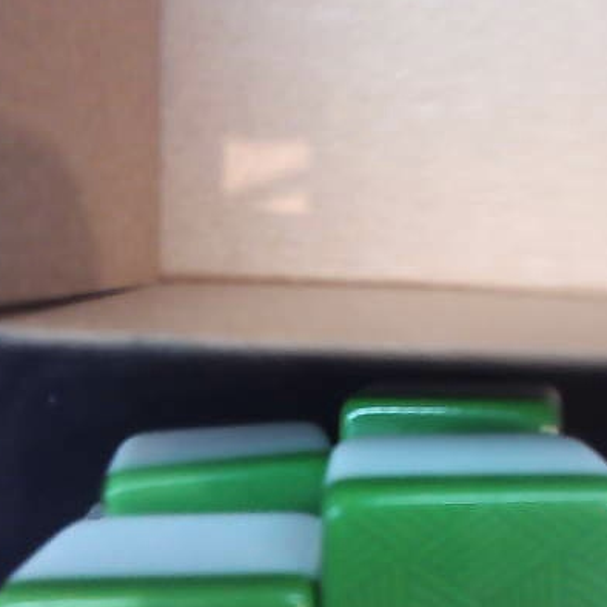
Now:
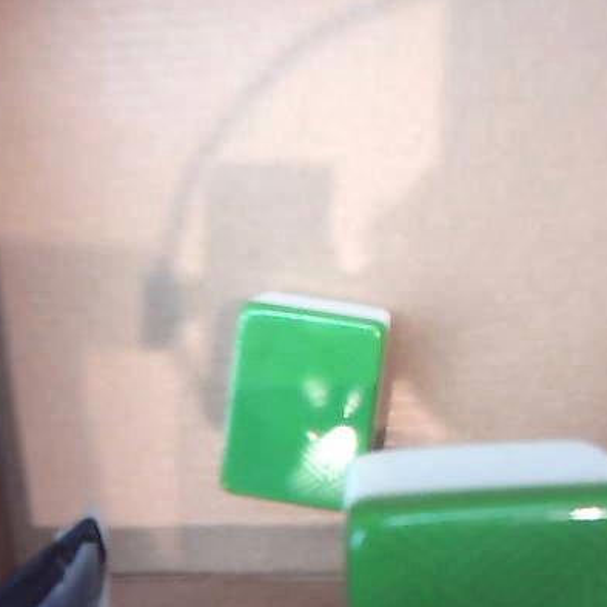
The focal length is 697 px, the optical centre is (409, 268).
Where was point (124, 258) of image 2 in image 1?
out of view
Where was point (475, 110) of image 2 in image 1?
out of view
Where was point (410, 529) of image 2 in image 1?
moved
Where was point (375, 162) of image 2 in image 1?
out of view
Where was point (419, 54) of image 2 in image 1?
out of view
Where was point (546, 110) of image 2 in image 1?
out of view
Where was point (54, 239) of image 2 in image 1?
out of view
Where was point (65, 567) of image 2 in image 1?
on the gripper
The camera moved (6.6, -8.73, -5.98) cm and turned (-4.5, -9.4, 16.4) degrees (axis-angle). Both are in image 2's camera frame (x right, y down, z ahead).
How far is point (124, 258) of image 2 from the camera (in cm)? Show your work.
In image 1: out of view, so can't triangulate
Estimated depth ≈ 17.4 cm
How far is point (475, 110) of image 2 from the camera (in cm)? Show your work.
In image 1: out of view, so can't triangulate
Estimated depth ≈ 16.2 cm
